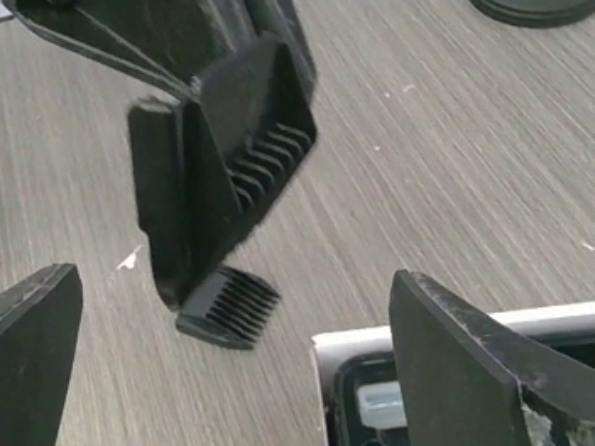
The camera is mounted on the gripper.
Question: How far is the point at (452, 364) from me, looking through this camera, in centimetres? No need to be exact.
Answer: 11cm

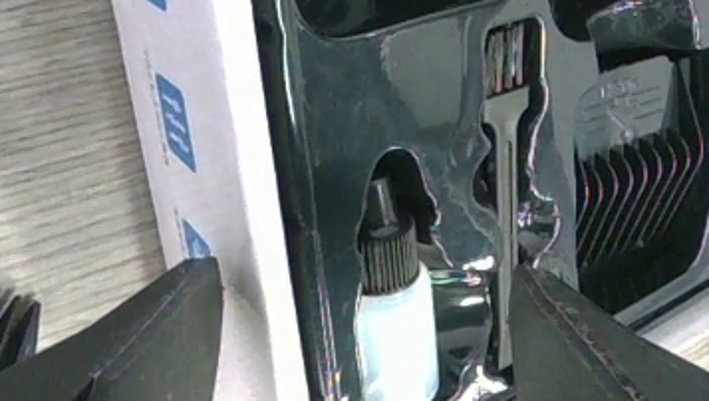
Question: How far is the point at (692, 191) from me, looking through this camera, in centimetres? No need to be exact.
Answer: 22cm

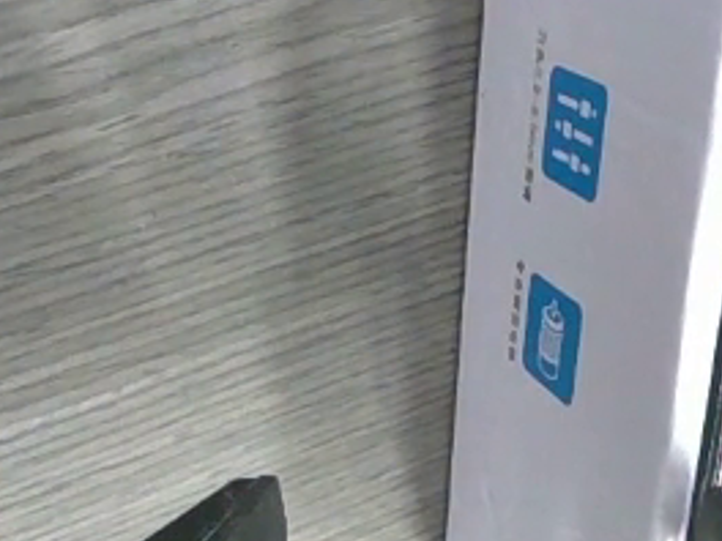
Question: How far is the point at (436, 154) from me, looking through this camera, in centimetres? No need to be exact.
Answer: 19cm

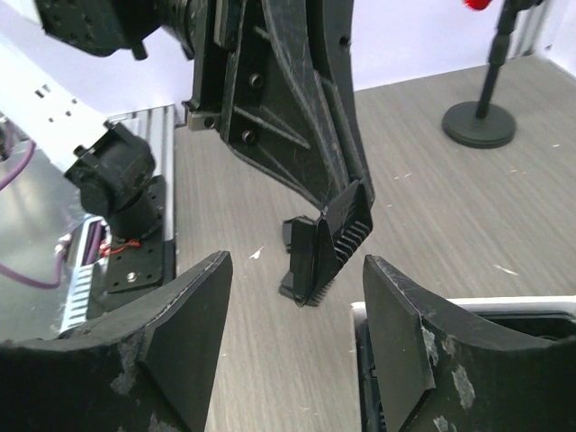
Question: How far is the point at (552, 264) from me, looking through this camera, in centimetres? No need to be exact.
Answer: 43cm

